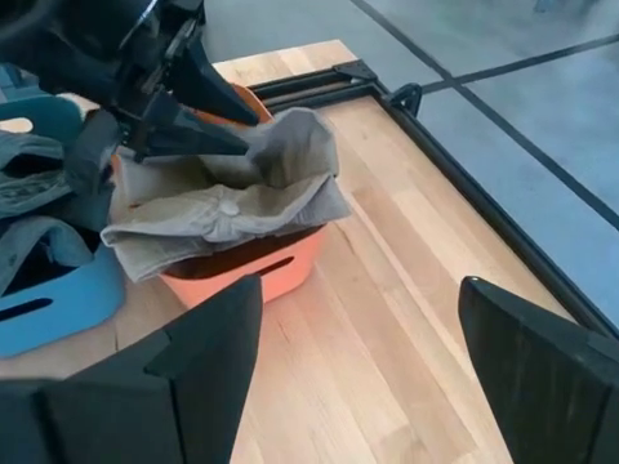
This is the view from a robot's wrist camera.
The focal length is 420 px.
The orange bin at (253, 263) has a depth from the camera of 0.384 meters.
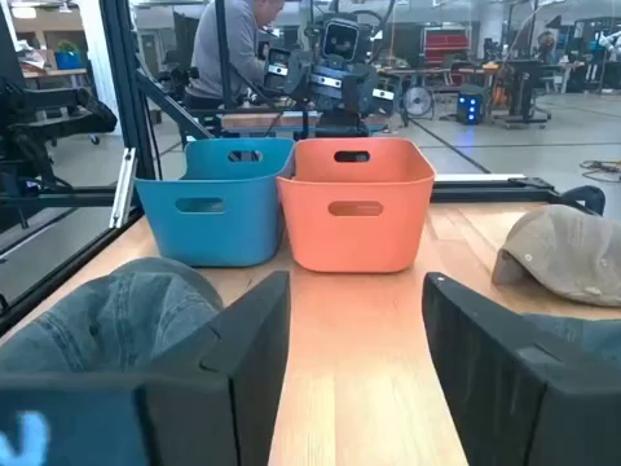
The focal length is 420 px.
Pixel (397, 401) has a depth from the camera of 0.324 meters.
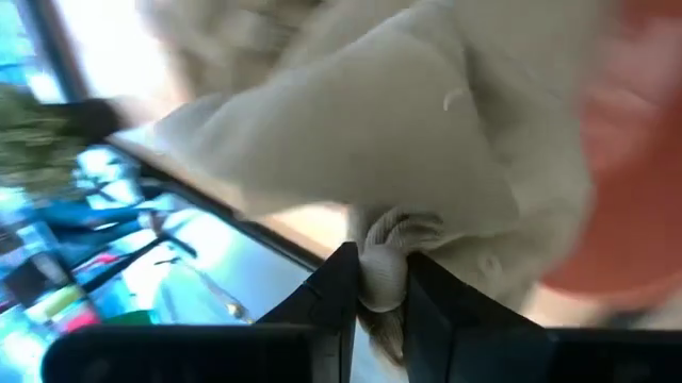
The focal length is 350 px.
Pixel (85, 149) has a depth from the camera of 0.565 meters.
